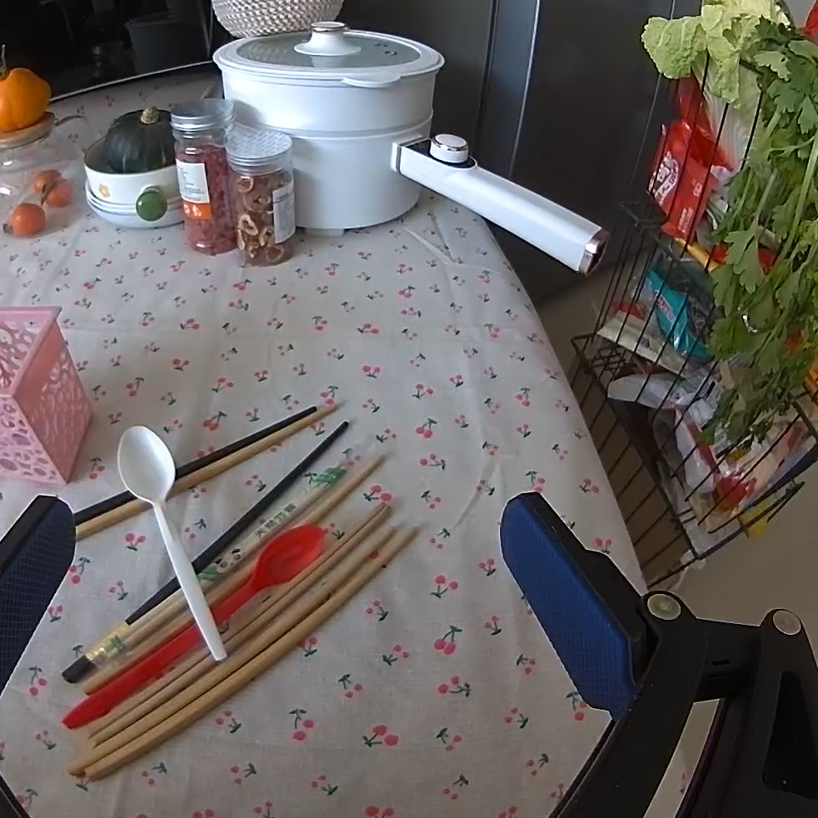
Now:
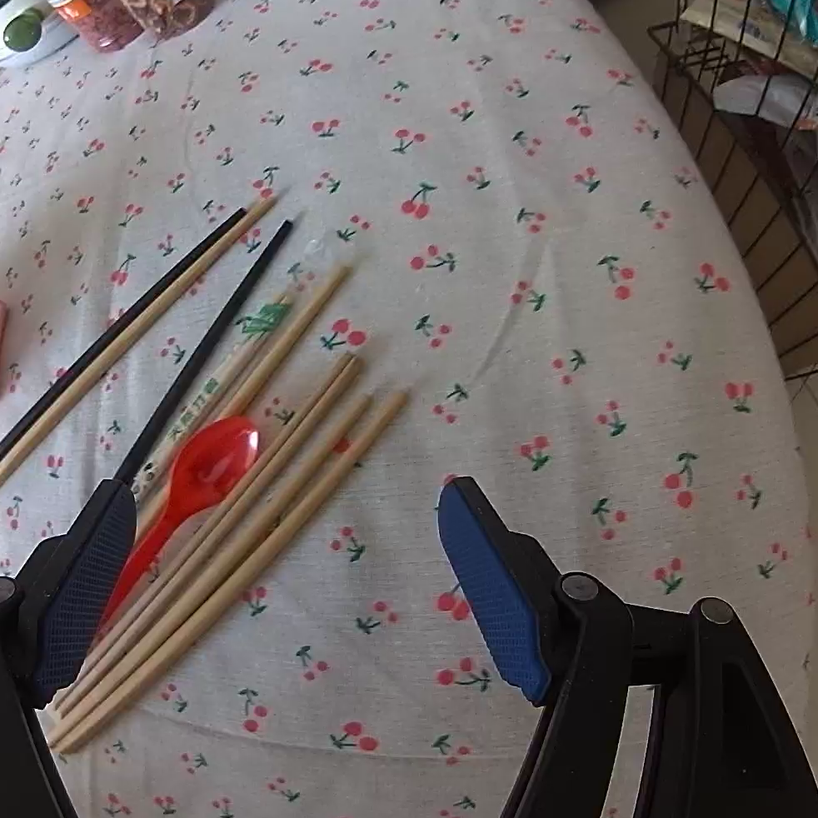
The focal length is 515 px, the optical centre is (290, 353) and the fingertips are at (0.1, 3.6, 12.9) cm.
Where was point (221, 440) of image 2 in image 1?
[299, 540]
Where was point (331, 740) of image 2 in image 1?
[363, 741]
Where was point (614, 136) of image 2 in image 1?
[542, 408]
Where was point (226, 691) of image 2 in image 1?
[277, 713]
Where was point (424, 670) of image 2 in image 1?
[428, 686]
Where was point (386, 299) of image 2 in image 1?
[404, 478]
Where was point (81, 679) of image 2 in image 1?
[129, 709]
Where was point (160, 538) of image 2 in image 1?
[241, 599]
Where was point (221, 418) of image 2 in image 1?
[297, 527]
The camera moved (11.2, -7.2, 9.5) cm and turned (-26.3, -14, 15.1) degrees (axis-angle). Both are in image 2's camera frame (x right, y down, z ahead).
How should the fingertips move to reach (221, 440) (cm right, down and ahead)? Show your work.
Match in image 1: (299, 540)
Lens distortion: small
With the camera's turn undone = (299, 540) rotated by (26.3, 14, -15.1) degrees = (442, 274)
Disparity in x = 442 - 221 = 221 px
Pixels from centre = 442 - 290 = 152 px
Depth = (focal length * move right - pixels from centre * move ahead) / disparity = (515 * 11.2 - 152 * 9.5) / 221 = (5768 - 1444) / 221 = 4324 / 221 = 19.6 cm
Right of the camera = (x - centre x) * depth / focal length = (221 - 290) * 19.6 / 515 = -2.6 cm
Down from the camera = (y - centre y) * depth / focal length = (440 - 353) * 19.6 / 515 = 3.3 cm
Offset = (right, down, depth) - fingertips = (-2.6, 3.3, 19.6) - (0.1, 3.6, 12.9) = (-2.7, -0.3, 6.7) cm
Is that point where the fingertips would close? no
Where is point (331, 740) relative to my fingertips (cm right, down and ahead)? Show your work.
Match in image 1: (363, 741)
Lens distortion: large, but it mostly cancels out here
With the camera's turn undone = (363, 741) rotated by (26.3, 14, -15.1) degrees = (533, 425)
Disparity in y = 425 - 740 = -315 px
Pixels from centre = 425 - 353 = 72 px
Depth = (focal length * move down - pixels from centre * move ahead) / disparity = (515 * (-7.2) - 72 * 9.5) / (-315) = (-3708 - 684) / (-315) = -4392 / (-315) = 13.9 cm
Right of the camera ~ 1.4 cm
Down from the camera ~ 13.3 cm
Offset = (right, down, depth) - fingertips = (1.4, 13.3, 13.9) - (0.1, 3.6, 12.9) = (1.3, 9.7, 1.0) cm
Is that point where the fingertips would close? no
